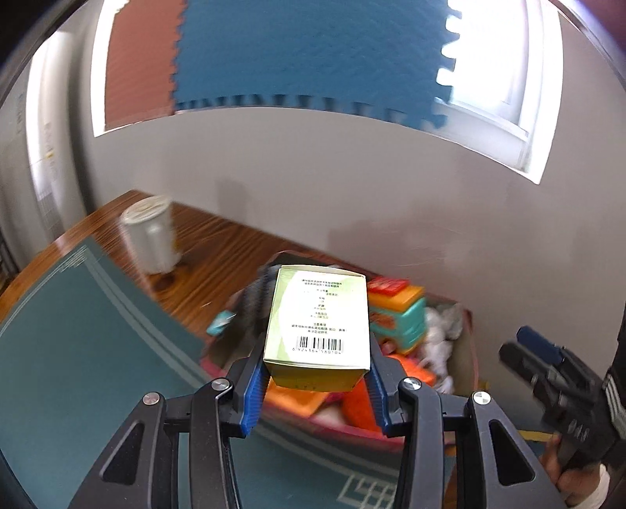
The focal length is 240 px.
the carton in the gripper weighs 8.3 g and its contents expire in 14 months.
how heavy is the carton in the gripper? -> the carton weighs 8.3 g.
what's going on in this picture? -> a gripper is holding a little printed carton over a table with a bin of colorful stuff, with a window behind it.
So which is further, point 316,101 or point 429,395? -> Point 316,101, I'd say.
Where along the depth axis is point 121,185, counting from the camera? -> Approximately 61.0 cm.
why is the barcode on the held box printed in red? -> it's black, not red
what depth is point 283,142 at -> I'd say 28.9 cm.
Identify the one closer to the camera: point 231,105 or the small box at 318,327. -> It looks like the small box at 318,327 is nearer.
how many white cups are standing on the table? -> just one
